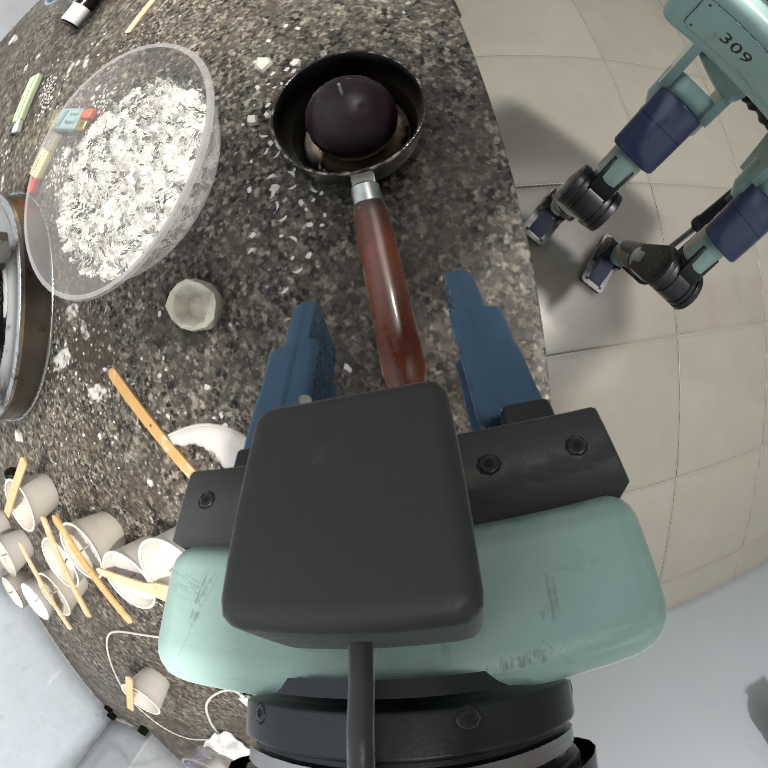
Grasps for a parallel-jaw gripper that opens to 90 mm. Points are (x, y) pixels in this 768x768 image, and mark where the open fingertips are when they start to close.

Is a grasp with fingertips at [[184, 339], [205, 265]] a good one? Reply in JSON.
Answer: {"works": true}

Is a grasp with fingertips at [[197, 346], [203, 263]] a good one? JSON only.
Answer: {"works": true}

